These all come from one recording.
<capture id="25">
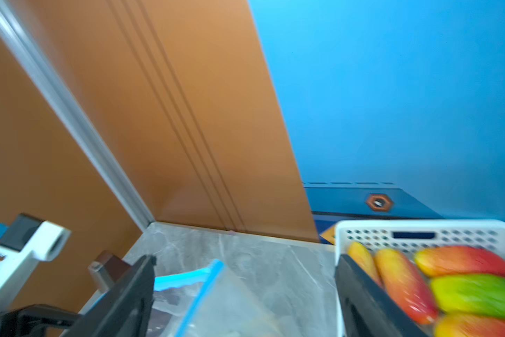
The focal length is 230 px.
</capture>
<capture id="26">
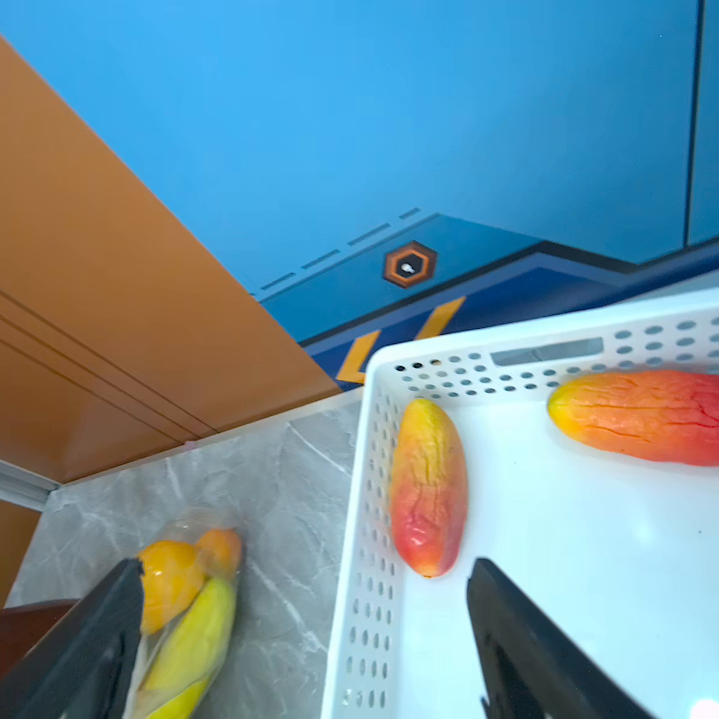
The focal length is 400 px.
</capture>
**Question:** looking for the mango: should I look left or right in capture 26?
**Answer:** right

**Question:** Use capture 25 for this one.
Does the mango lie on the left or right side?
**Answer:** right

